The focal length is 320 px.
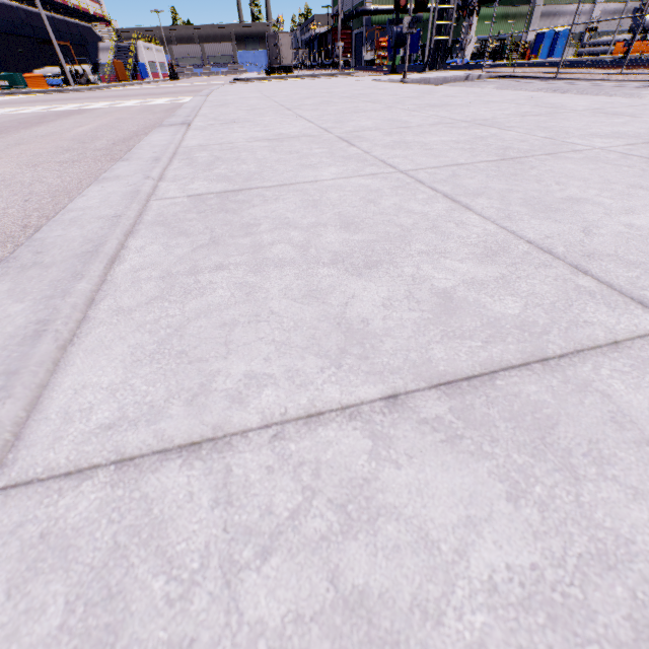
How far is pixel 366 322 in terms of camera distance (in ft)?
2.37

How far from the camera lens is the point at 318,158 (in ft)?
6.66

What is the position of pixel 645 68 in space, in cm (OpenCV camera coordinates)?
(790, -631, 799)

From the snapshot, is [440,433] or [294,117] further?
[294,117]

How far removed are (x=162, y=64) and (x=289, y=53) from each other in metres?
43.6

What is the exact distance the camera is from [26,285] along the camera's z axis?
874 mm

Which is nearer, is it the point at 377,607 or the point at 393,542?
the point at 377,607

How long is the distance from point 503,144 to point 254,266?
2.06 metres

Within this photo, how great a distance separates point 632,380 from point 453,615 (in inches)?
19.8

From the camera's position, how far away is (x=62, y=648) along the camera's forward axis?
329 millimetres

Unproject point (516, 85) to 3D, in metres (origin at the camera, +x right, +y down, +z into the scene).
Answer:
(5.11, -6.35, 8.62)

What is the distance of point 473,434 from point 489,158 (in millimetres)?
1876

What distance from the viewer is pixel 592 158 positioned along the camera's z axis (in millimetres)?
1737

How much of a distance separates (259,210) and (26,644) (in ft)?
4.19

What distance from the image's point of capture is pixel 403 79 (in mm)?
11305

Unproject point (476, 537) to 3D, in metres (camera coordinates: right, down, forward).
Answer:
(0.18, 0.26, 0.39)

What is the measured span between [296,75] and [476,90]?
91.3 ft

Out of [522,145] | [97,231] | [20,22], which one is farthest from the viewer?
[20,22]

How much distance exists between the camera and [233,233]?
3.78 feet

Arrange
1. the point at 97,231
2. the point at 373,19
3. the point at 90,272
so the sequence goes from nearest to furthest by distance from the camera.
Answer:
the point at 90,272
the point at 97,231
the point at 373,19

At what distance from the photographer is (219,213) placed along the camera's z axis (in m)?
1.32

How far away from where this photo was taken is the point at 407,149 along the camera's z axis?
6.97 ft

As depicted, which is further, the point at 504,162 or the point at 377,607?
the point at 504,162
